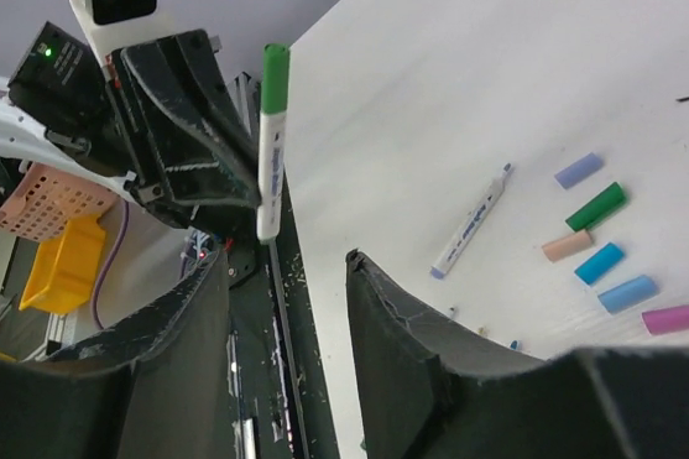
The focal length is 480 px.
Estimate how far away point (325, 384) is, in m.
0.438
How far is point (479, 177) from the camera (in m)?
0.418
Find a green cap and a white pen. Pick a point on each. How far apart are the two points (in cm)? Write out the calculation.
Green cap: pixel (277, 53), depth ≈ 19.8 cm
White pen: pixel (475, 217), depth ≈ 39.6 cm
Offset in the image plane ≈ 17.2 cm
Depth offset = 39.6 - 19.8 = 19.8 cm
Distance = sqrt(offset in the image plane^2 + depth offset^2) = sqrt(17.2^2 + 19.8^2) = 26.2 cm
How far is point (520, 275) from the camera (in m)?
0.356
